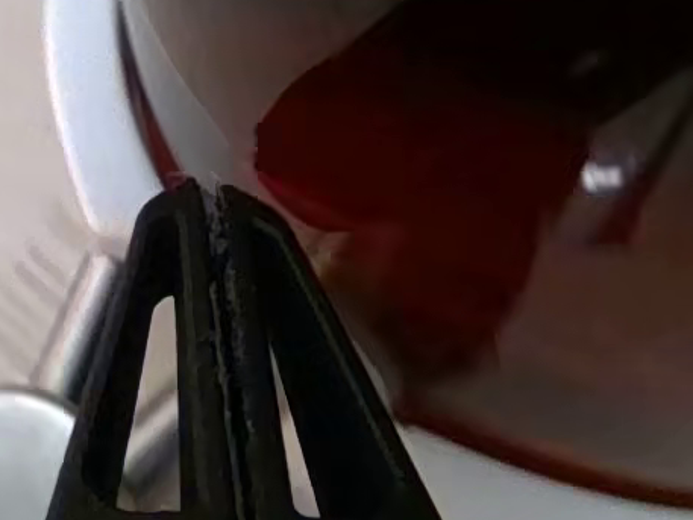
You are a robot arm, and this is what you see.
The depth at the spot at (663, 460) is 13.9 cm.
The real-world distance between the spot at (663, 460) and the spot at (120, 62) is approximately 9.8 cm.
Along the camera's viewing axis, the spot at (46, 146) is 42.0 cm out.
